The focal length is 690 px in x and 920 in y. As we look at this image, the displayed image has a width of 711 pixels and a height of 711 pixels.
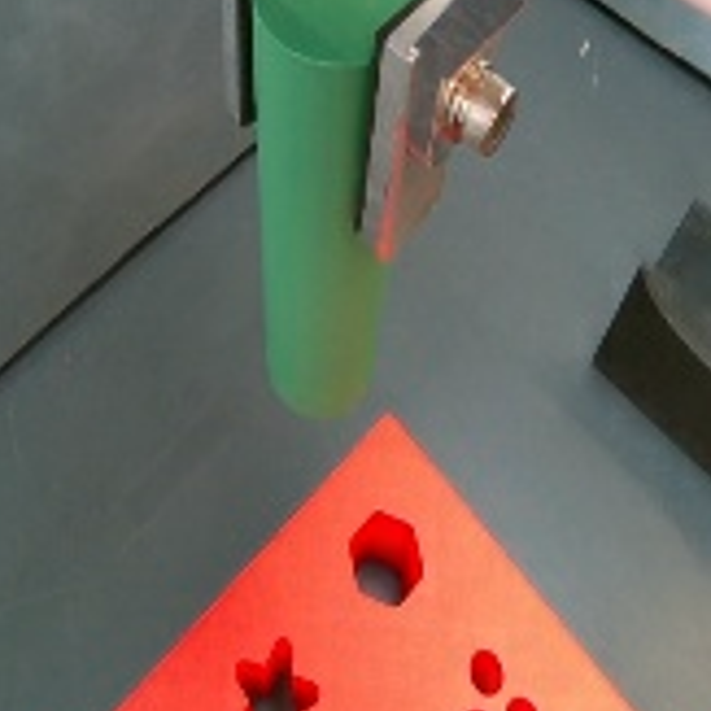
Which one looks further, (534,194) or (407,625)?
(534,194)

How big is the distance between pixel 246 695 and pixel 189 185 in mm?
266

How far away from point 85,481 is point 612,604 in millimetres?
295

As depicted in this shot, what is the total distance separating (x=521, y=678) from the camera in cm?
31.6

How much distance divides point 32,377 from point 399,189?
0.348 meters

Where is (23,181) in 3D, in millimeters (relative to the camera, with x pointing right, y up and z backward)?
(-205, 80, -399)

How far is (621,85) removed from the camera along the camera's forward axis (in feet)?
1.826

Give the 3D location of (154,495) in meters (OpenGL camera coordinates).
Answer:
(-0.115, -0.060, -0.386)

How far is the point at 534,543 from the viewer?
39.4 cm

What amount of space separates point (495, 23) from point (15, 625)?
1.137ft

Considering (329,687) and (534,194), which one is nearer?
(329,687)

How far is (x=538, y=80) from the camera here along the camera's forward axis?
551mm

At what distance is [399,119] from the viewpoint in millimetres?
119

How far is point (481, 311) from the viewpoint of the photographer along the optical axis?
1.490 ft

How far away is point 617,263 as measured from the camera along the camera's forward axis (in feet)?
1.572

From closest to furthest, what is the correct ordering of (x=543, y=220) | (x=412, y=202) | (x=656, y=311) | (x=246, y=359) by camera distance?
1. (x=412, y=202)
2. (x=656, y=311)
3. (x=246, y=359)
4. (x=543, y=220)

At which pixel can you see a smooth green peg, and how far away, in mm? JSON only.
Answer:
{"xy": [320, 250], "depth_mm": 154}

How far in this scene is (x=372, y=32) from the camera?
4.84 inches
